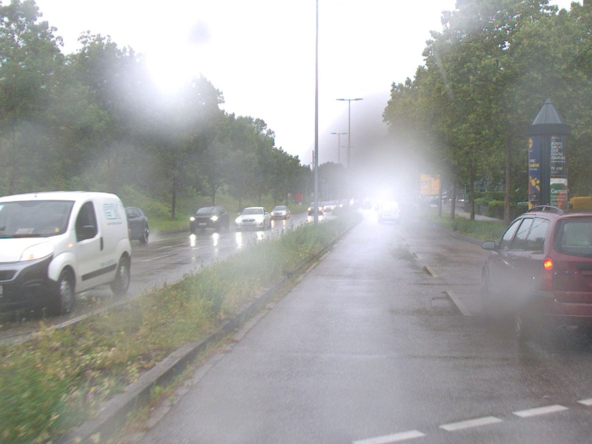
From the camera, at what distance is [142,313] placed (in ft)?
28.5

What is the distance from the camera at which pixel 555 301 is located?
299 inches

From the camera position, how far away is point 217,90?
64859 mm

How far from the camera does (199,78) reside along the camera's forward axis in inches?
2469

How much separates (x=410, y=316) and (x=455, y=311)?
36.8 inches

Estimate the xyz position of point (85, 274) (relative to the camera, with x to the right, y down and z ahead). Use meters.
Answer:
(-3.11, 0.74, 11.77)

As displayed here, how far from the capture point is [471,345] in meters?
8.33

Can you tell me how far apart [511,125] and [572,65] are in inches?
149

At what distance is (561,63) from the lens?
109 ft

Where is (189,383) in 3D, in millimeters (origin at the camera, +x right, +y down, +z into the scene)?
(-897, 1299, 6615)

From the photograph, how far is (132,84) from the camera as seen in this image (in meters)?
48.4

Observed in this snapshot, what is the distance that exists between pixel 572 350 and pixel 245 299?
4.69 metres

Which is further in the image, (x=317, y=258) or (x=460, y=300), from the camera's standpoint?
(x=317, y=258)

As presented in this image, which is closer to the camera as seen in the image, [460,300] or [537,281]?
[537,281]

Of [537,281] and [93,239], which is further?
[93,239]

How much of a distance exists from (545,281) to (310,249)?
13.2 m

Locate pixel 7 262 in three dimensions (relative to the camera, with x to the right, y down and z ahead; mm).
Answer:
(-3905, 525, 10875)

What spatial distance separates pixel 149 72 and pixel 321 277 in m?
35.7

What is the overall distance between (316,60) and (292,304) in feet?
74.9

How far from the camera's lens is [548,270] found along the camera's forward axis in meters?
7.59

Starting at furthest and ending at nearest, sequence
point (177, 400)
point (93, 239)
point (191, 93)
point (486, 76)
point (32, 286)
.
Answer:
point (191, 93) → point (486, 76) → point (93, 239) → point (32, 286) → point (177, 400)

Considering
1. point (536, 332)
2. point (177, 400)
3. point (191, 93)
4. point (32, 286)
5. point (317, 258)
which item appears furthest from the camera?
point (191, 93)

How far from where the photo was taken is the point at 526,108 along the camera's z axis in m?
32.9
